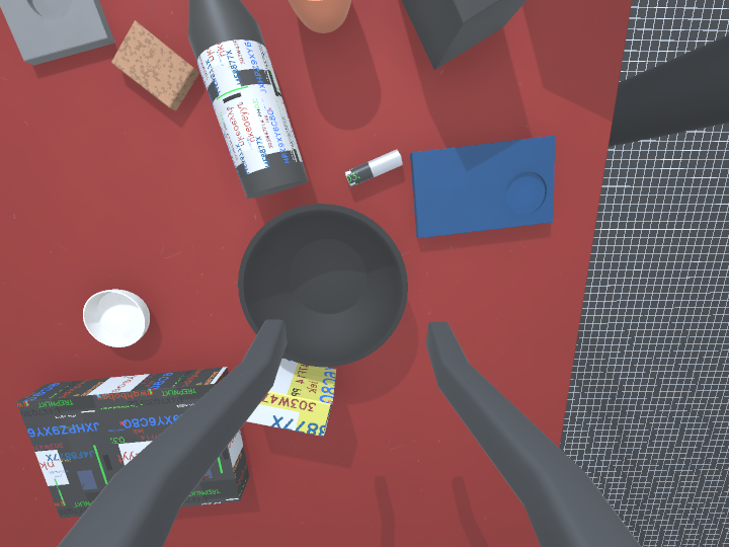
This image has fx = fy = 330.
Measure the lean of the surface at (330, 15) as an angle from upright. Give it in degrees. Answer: 4°
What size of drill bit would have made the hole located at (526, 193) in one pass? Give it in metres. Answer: 0.04 m
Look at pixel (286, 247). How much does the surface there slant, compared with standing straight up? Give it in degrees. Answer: 46°
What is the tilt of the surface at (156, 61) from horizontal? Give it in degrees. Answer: 0°
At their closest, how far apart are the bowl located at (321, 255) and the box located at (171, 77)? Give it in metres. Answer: 0.13 m
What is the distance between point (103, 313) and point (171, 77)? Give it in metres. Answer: 0.23 m
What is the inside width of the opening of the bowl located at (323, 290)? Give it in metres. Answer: 0.13 m
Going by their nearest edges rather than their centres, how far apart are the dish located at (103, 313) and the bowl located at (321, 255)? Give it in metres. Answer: 0.11 m
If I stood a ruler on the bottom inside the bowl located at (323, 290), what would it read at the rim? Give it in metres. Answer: 0.04 m
